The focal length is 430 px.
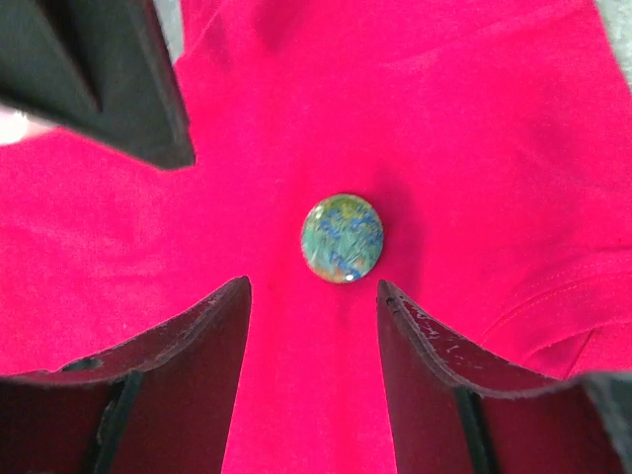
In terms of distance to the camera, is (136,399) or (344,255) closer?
(136,399)

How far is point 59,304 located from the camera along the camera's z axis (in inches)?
10.74

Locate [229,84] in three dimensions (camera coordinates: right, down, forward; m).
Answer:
(-0.049, -0.087, 0.246)

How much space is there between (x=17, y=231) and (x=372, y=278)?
0.22m

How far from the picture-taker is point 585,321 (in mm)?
164

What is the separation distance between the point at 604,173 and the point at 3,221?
0.32 metres

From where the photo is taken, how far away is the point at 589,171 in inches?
6.74

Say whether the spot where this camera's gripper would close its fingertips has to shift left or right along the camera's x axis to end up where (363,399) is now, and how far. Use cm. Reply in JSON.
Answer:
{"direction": "right", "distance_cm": 2.4}

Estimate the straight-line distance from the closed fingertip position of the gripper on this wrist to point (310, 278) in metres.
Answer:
0.07

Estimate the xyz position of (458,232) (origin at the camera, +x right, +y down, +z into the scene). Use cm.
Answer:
(6.4, -0.2, 18.8)

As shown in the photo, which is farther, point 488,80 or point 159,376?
point 488,80

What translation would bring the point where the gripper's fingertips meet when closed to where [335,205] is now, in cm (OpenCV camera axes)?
(1.1, -3.4, 6.2)

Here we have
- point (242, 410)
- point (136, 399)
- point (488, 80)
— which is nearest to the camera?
point (136, 399)

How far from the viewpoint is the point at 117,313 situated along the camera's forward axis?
0.860ft

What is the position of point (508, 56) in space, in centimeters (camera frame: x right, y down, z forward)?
(8.6, -8.1, 18.8)

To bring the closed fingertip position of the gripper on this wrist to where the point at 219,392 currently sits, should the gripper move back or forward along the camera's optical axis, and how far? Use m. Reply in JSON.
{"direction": "back", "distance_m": 0.037}

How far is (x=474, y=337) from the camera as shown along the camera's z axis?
0.18 meters

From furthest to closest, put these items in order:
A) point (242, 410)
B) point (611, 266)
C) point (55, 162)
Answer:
1. point (55, 162)
2. point (242, 410)
3. point (611, 266)

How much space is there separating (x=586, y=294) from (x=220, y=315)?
0.14 m

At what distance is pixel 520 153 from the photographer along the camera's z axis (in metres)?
0.18

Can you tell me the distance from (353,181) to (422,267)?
0.06 metres

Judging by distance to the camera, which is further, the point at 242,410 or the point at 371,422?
the point at 242,410

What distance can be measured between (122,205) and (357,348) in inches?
6.54

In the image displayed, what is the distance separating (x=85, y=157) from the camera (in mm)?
266

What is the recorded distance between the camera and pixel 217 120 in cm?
24.7

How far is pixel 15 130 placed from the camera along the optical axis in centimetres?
24.7

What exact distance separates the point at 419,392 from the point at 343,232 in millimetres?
132
